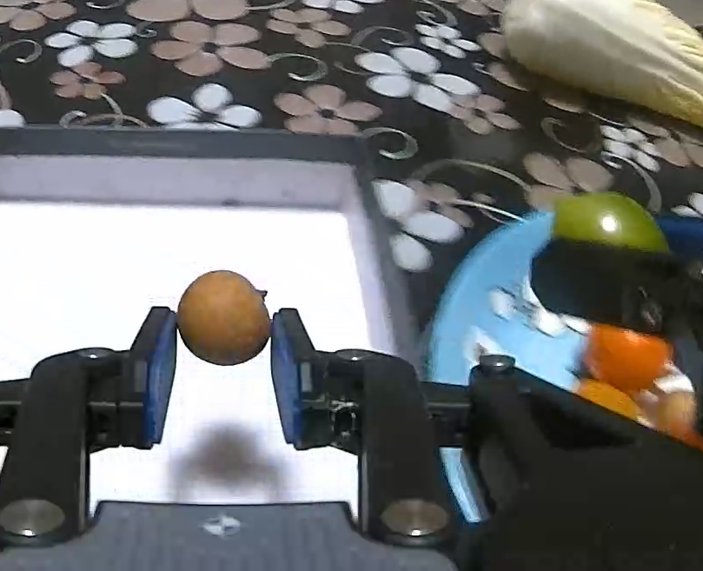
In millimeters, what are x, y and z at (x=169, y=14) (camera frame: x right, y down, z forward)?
(-121, -184, 402)

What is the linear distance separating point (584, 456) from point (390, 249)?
0.17 metres

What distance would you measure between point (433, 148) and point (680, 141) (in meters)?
0.21

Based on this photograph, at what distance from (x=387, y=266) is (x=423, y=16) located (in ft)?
0.96

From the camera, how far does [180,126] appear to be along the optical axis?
0.33 metres

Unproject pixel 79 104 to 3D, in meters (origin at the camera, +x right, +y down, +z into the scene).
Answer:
(-0.149, -0.098, 0.326)

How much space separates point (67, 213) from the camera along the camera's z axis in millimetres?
272

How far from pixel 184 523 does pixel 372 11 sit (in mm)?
447

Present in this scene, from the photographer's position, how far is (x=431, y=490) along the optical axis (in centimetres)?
7.2

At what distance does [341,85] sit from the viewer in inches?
14.99

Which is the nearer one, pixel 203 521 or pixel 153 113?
pixel 203 521

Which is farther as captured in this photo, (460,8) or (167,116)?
(460,8)

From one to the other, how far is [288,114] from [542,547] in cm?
32.3

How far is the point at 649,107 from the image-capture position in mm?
428

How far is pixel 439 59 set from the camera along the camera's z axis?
1.387 ft

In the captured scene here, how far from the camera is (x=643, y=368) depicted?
9.35 inches

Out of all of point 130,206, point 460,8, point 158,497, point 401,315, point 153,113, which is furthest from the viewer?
point 460,8

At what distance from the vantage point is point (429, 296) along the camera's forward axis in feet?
0.94

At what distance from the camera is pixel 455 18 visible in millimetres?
469

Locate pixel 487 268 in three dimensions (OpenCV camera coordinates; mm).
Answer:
(56, -6, 264)

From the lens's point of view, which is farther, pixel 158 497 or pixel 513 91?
pixel 513 91

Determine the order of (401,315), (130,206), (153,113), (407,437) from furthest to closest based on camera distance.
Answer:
1. (153,113)
2. (130,206)
3. (401,315)
4. (407,437)

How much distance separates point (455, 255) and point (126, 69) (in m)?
0.22
